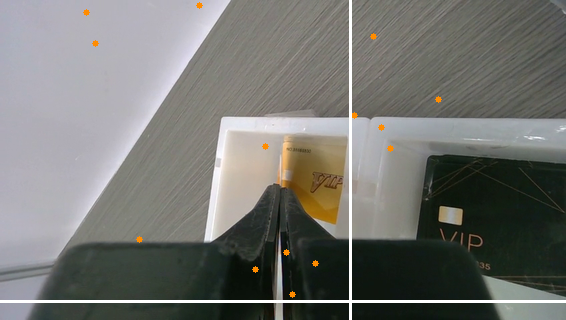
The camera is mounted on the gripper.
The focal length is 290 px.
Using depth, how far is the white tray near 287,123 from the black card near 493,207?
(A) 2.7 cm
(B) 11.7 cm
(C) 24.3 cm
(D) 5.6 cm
B
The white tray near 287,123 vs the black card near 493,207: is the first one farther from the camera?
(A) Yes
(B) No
A
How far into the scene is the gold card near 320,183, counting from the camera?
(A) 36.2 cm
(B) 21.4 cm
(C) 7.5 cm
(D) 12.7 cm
B
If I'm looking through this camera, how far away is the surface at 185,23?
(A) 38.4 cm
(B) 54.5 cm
A
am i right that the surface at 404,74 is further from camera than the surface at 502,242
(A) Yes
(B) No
A
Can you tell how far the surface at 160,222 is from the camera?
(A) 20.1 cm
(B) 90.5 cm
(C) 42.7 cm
C
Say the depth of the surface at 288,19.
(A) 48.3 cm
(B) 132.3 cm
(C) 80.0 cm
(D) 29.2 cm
D
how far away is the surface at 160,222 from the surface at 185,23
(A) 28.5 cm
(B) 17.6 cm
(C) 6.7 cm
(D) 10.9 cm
A
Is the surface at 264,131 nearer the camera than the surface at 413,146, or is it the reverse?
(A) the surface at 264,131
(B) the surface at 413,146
B
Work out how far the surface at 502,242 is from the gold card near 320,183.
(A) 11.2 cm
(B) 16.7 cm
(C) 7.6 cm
A
